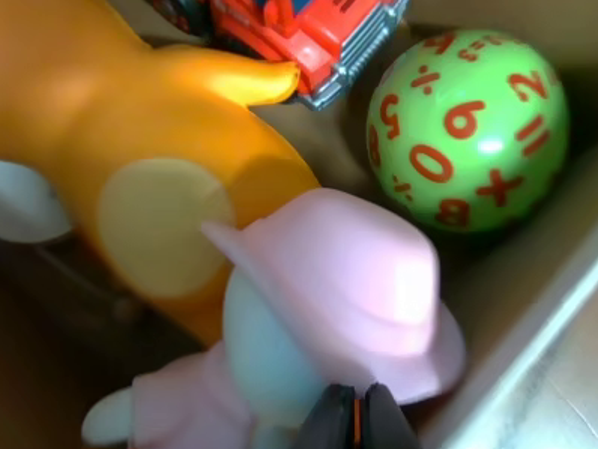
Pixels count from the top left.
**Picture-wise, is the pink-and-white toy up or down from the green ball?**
down

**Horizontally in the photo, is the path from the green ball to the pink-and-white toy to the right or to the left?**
left

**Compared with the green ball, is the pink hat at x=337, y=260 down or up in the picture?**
down

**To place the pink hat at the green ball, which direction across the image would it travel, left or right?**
right

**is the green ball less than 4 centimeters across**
no

